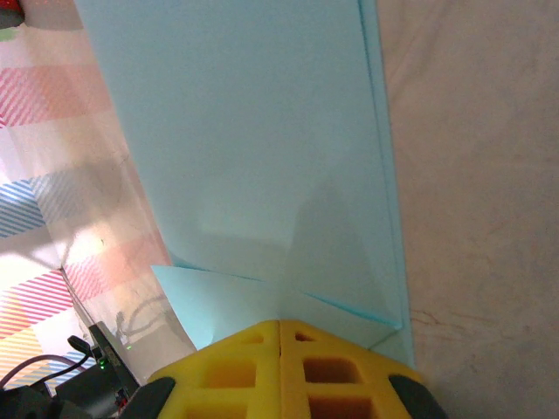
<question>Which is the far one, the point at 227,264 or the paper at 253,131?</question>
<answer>the point at 227,264</answer>
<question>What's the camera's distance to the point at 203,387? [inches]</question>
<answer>roughly 2.6 in</answer>
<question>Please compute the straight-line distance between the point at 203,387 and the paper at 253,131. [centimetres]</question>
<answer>roughly 5.3 cm</answer>
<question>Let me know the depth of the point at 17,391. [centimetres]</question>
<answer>roughly 14.6 cm</answer>
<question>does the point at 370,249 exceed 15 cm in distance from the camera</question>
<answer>no</answer>
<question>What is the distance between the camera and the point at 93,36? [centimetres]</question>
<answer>roughly 12.7 cm</answer>
